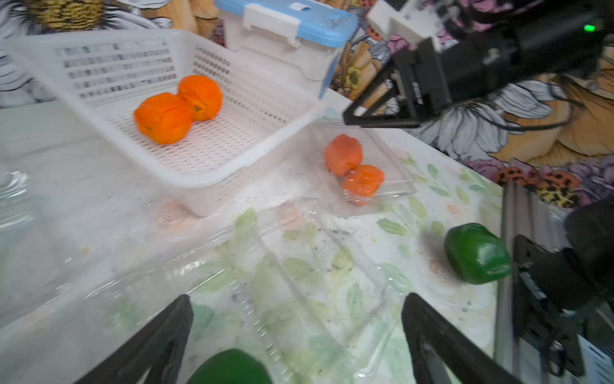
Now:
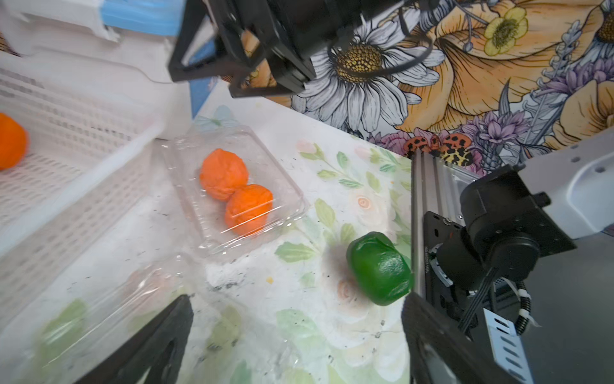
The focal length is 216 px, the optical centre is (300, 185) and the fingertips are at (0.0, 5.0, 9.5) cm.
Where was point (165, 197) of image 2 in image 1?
[296, 162]
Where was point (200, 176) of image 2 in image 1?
[325, 152]
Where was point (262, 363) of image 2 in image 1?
[371, 290]
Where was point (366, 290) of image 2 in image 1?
[463, 266]
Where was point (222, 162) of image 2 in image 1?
[347, 144]
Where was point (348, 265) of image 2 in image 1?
[443, 247]
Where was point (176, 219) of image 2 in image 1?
[305, 178]
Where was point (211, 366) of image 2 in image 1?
[335, 277]
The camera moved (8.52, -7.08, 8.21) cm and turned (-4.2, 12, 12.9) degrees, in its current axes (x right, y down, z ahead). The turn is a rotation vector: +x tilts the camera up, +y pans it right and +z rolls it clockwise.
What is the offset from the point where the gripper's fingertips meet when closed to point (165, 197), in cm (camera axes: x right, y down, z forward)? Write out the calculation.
Same point in image 1: (296, 162)
Lens distortion: small
Without the rotation = (296, 162) rotated by (4.2, -12, -12.9) degrees = (243, 152)
Shift in x = 243 - 165 = 78 px
Pixels from centre = 243 - 300 = -57 px
Depth = (focal length * move right - pixels from centre * move ahead) / shift = (216 * 8.52 - (-57) * 8.21) / 78 = (1840.32 - (-467.97)) / 78 = 2308.29 / 78 = 29.6 cm
Right of the camera ~ -18.6 cm
Down from the camera ~ 1.5 cm
Offset = (right, down, depth) - fingertips = (-18.6, 1.5, 29.6) - (0.0, 5.0, 9.5) = (-18.6, -3.5, 20.1) cm
If I closed now, would that point be between the fingertips? no
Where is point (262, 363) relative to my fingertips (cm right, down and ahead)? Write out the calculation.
Same point in image 1: (371, 290)
Lens distortion: small
Without the rotation = (371, 290) rotated by (4.2, -12, -12.9) degrees = (340, 254)
Shift in y = 254 - 363 = -109 px
Pixels from centre = 254 - 185 = 69 px
Depth = (focal length * move down - pixels from centre * move ahead) / shift = (216 * (-7.08) - 69 * 8.21) / (-109) = (-1529.28 - 566.49) / (-109) = -2095.77 / (-109) = 19.2 cm
Right of the camera ~ -3.4 cm
Down from the camera ~ 14.8 cm
Offset = (right, down, depth) - fingertips = (-3.4, 14.8, 19.2) - (0.0, 5.0, 9.5) = (-3.4, 9.8, 9.7) cm
If I closed now, would that point be between the fingertips? no
